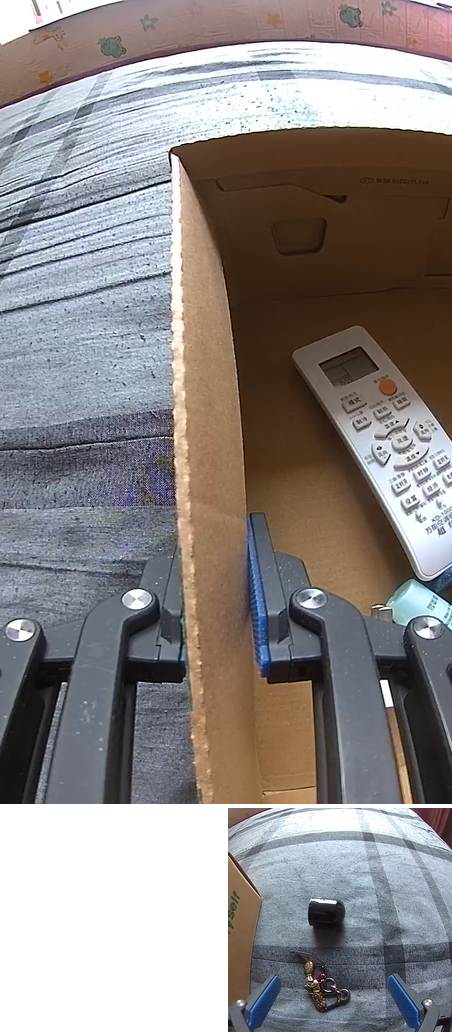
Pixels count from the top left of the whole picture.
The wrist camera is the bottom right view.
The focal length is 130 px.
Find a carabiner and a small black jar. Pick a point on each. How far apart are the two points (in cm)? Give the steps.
Carabiner: pixel (320, 987), depth ≈ 14.4 cm
Small black jar: pixel (325, 912), depth ≈ 14.5 cm
Difference in the image plane ≈ 8.7 cm
Depth difference = 14.5 - 14.4 = 0.1 cm
Total distance = sqrt(difference in the image plane^2 + depth difference^2) = sqrt(8.7^2 + 0.1^2) = 8.7 cm
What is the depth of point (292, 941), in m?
0.16
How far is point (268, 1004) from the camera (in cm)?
8.0
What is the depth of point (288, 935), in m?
0.17
